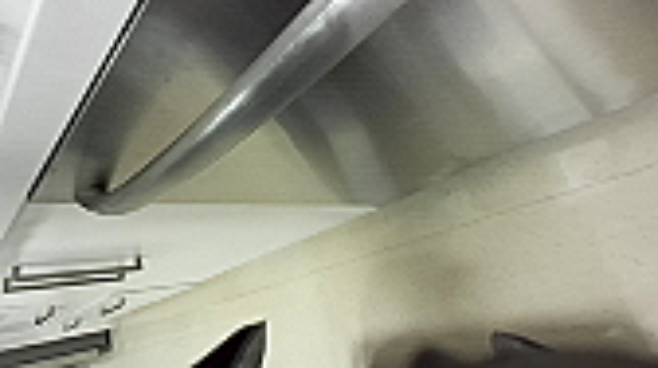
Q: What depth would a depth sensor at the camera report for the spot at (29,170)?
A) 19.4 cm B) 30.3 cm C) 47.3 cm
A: B
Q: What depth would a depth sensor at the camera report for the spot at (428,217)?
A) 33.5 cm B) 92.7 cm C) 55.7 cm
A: B
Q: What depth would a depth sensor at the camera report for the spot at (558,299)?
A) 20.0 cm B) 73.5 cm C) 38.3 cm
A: B
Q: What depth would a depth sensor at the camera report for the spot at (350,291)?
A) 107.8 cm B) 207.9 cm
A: A
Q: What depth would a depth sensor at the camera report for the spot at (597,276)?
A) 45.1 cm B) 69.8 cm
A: B
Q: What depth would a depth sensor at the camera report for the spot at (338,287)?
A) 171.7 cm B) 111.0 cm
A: B
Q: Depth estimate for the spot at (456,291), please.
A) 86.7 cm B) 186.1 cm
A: A
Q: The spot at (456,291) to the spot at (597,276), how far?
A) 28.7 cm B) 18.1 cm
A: A
